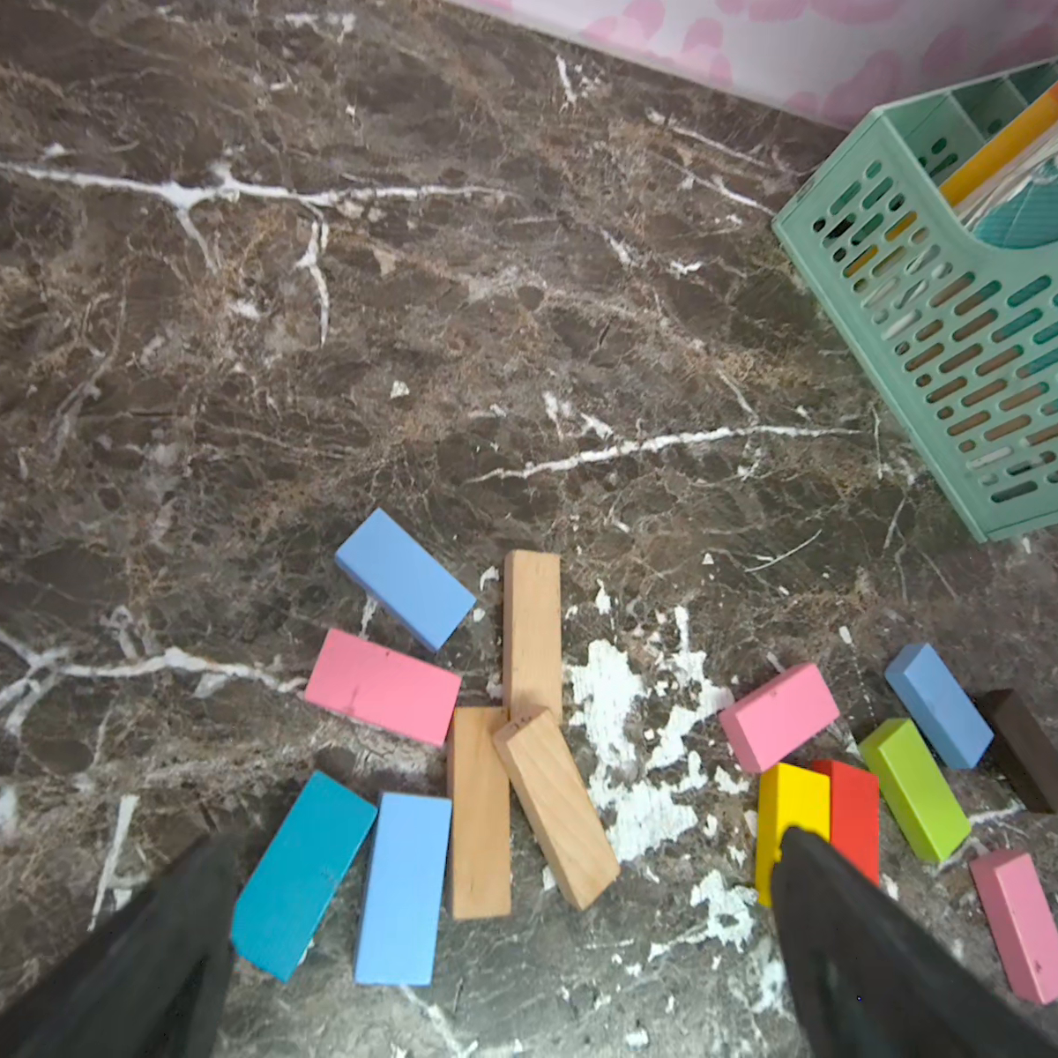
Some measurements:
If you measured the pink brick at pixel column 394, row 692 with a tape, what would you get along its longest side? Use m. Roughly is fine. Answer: It's about 0.06 m long.
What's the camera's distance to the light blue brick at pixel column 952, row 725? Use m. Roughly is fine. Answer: I'd estimate 0.33 m.
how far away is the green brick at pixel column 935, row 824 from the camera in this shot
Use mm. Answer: Its depth is about 308 mm.
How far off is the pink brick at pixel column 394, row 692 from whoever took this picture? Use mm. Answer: 248 mm or so.
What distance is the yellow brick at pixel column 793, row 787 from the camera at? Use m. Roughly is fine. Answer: Roughly 0.29 m from the viewpoint.
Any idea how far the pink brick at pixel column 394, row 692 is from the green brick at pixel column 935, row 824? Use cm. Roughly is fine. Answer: Best guess: 29 cm.
